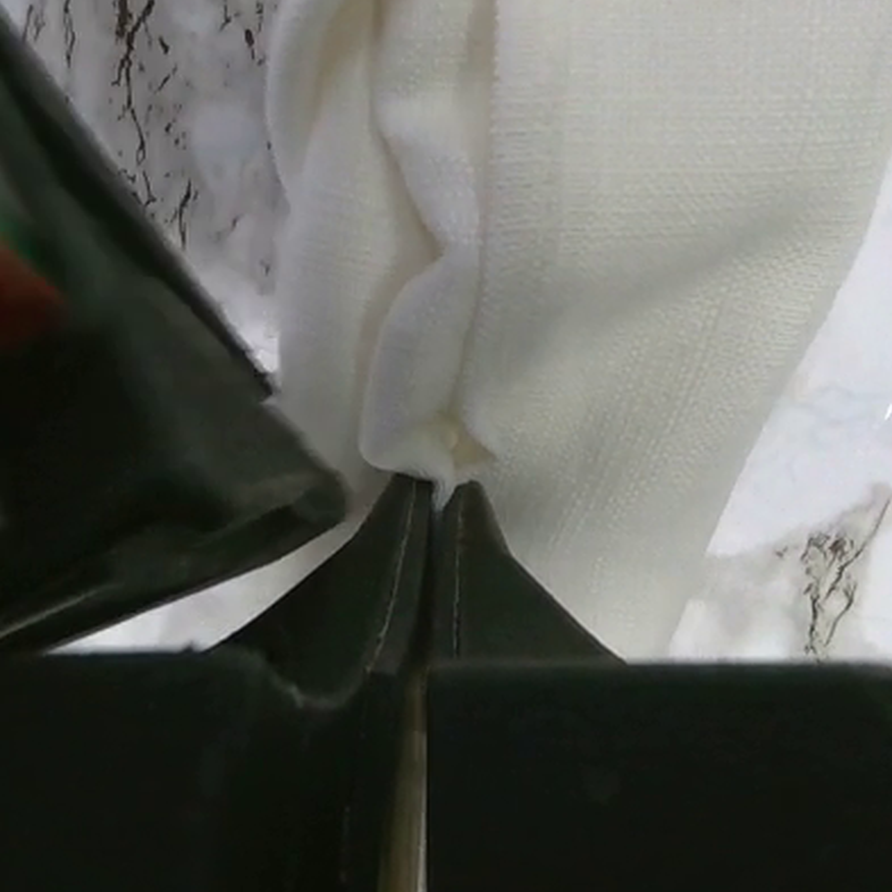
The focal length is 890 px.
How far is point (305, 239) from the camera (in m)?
0.128
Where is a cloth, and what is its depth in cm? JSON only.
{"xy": [595, 76], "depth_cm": 11.0}
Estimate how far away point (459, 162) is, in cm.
11.7
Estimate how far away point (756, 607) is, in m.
0.174
